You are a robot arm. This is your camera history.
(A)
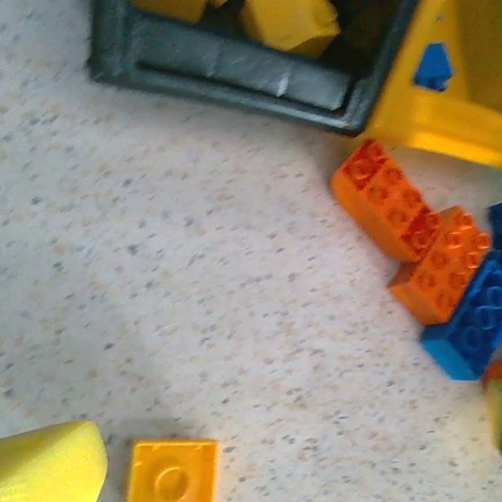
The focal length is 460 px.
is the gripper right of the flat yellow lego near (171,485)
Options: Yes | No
Yes
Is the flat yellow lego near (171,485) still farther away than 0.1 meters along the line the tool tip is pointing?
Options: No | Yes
No
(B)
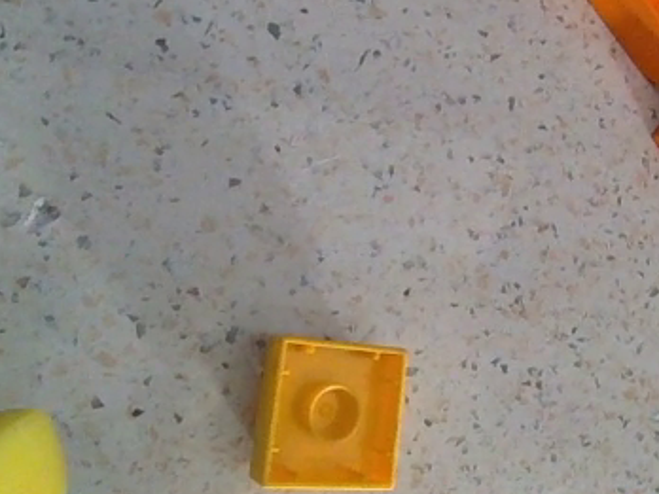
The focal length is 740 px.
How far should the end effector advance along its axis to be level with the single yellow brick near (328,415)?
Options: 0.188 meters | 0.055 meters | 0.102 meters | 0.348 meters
0.055 meters
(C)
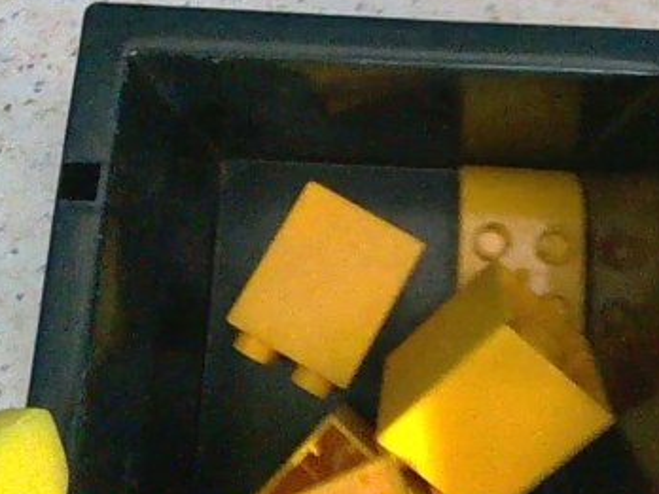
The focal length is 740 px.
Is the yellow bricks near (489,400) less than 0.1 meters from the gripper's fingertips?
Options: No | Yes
Yes
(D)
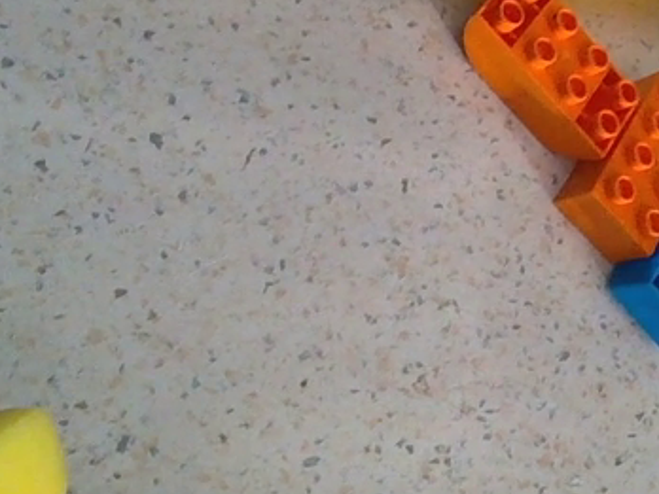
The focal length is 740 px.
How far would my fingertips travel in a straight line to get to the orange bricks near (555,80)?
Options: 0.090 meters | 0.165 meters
0.165 meters
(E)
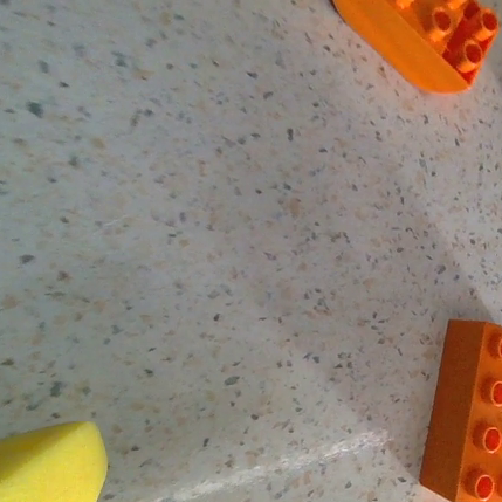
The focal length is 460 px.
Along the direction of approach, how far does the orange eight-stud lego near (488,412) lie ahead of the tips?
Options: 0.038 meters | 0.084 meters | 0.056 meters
0.056 meters
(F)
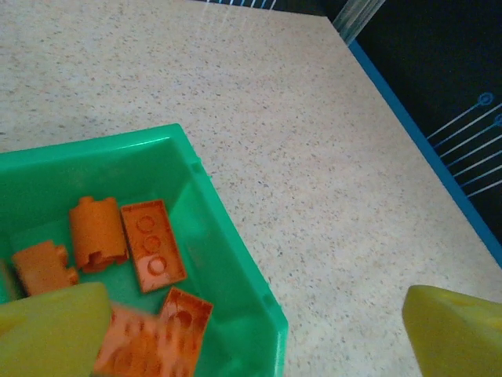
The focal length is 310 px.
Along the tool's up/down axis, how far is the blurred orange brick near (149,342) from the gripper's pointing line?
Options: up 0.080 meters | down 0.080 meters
down 0.080 meters
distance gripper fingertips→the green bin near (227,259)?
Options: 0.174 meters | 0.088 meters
0.088 meters
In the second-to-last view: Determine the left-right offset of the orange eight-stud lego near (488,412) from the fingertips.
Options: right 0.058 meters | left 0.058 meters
right 0.058 meters
